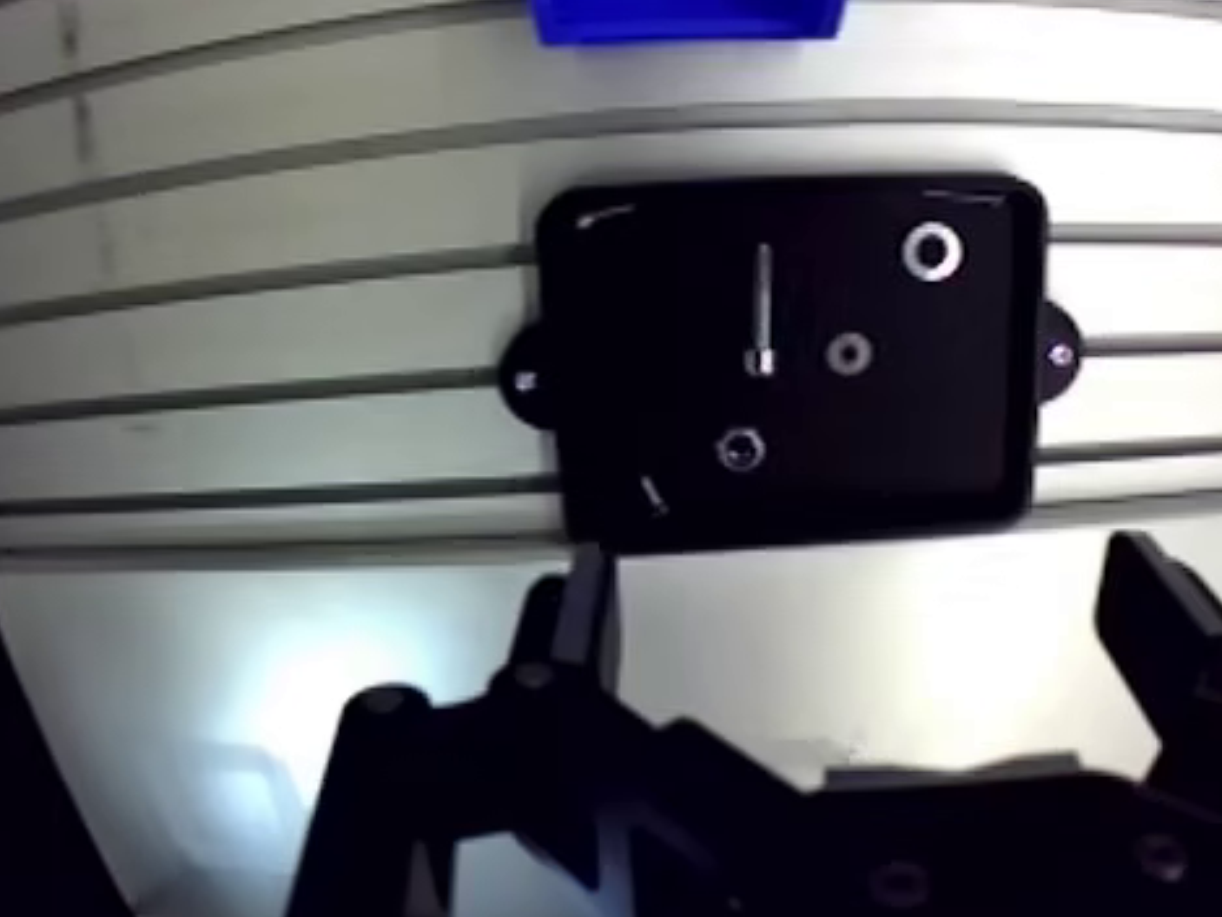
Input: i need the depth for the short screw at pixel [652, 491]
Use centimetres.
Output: 42.0 centimetres
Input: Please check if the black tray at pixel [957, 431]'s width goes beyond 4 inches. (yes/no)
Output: Yes
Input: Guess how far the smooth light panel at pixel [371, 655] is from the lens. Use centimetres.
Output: 45.0 centimetres
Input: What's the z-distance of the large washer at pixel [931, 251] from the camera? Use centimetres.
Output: 38.6 centimetres
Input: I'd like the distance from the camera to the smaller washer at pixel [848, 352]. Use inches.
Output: 15.8 inches
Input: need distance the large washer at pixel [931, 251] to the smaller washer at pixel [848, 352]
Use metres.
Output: 0.054 metres
